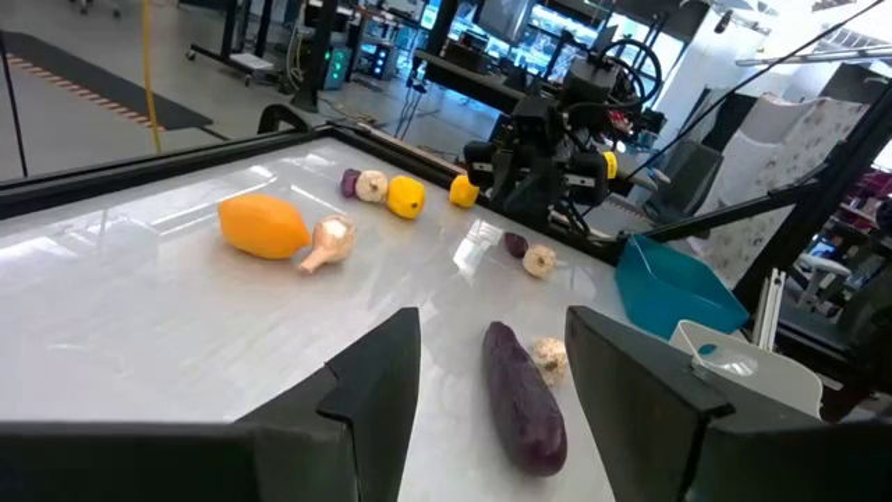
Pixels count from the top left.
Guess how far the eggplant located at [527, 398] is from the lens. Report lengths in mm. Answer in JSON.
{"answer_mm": 296}
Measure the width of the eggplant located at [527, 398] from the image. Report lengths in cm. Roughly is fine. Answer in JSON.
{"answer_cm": 4}
